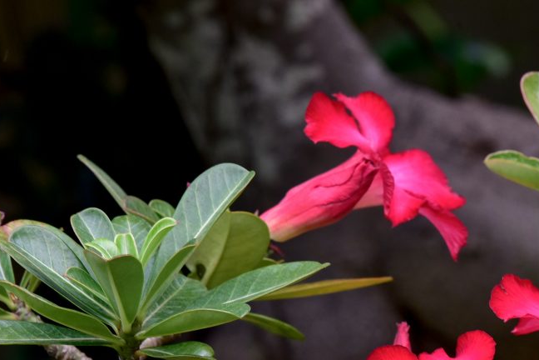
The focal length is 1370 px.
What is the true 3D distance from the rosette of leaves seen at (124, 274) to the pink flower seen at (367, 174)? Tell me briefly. About 10.8 cm apart.
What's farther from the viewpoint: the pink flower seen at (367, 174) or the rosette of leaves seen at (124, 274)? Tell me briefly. The pink flower is further.
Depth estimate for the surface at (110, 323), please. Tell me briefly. I'd say 45.2 cm.
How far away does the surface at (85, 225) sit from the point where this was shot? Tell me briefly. 47.0 cm, roughly.
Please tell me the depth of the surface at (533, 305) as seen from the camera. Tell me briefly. It's 44.2 cm away.
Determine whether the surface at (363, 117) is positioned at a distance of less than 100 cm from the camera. Yes
